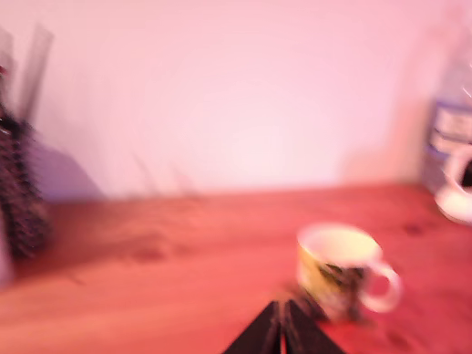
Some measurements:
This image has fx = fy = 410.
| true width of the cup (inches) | 3.9 |
